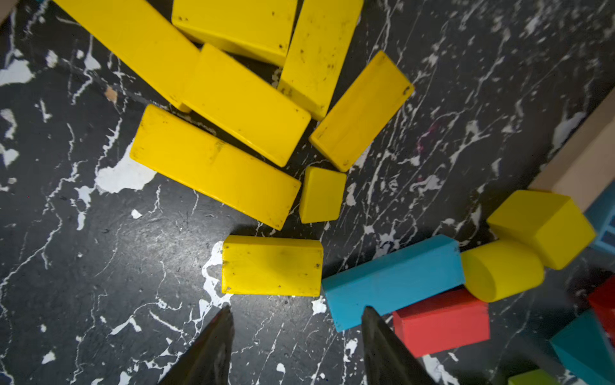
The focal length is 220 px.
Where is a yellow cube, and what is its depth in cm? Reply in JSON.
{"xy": [323, 183], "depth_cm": 12.1}
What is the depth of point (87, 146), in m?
0.127
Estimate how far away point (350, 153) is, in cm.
12.4
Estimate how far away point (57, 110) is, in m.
0.123
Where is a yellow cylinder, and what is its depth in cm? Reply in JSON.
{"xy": [503, 266], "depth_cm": 12.9}
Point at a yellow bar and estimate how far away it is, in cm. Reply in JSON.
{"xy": [176, 149], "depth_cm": 11.6}
